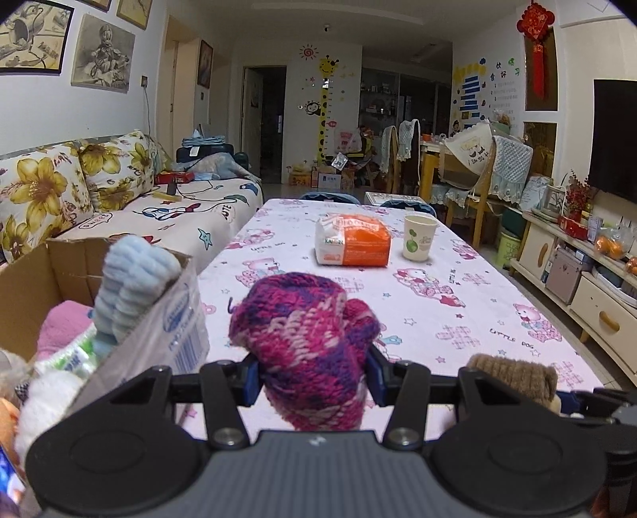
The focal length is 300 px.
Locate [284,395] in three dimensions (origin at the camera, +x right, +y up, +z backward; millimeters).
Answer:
(-13, -49, -119)

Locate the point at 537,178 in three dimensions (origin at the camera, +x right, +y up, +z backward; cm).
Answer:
(149.4, 68.5, -151.4)

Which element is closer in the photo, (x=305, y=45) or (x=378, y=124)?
(x=305, y=45)

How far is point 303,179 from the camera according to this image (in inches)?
158.59

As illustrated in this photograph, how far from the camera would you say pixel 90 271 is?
9.37 inches

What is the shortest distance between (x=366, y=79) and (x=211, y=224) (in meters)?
4.393

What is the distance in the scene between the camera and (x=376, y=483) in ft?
0.152

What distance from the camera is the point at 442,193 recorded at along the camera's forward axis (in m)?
2.069

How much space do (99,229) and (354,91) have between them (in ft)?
12.757

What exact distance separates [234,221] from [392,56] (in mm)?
4165

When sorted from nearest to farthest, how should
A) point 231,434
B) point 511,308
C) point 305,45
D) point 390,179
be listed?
point 231,434 → point 511,308 → point 390,179 → point 305,45

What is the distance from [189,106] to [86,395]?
3.128 metres

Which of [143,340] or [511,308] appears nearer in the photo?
[143,340]

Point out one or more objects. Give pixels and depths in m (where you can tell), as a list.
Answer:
- cardboard box [52, 263]
- pale blue plush [133, 279]: 0.155 m

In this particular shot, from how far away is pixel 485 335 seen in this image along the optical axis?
0.333 m

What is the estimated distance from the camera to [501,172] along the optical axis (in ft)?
5.055

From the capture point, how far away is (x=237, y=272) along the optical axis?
1.497 ft

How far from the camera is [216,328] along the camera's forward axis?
1.064 ft
